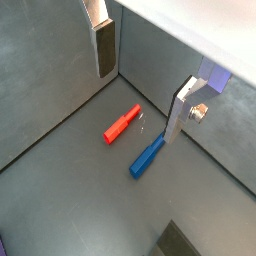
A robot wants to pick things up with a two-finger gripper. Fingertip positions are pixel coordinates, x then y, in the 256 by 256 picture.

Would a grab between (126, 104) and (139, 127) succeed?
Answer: Yes

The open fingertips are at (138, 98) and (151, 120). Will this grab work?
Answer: No

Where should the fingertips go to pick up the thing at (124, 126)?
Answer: [[117, 118], [129, 131]]

